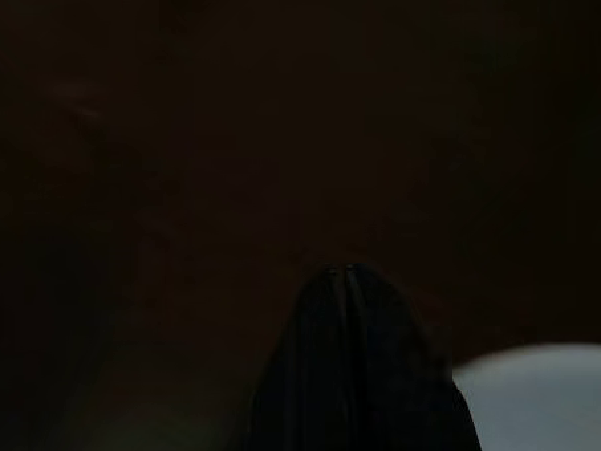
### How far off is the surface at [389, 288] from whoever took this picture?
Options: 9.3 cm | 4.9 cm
9.3 cm

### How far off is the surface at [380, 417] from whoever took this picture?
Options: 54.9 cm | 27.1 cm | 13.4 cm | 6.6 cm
6.6 cm

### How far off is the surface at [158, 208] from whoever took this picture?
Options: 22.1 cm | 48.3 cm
22.1 cm

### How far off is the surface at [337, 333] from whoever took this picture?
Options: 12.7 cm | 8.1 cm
8.1 cm

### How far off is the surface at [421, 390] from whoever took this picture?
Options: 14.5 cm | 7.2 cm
7.2 cm

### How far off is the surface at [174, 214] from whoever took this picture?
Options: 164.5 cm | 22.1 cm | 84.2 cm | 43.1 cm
22.1 cm

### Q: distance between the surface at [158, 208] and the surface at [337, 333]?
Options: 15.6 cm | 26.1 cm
15.6 cm

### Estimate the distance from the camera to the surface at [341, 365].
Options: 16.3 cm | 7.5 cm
7.5 cm

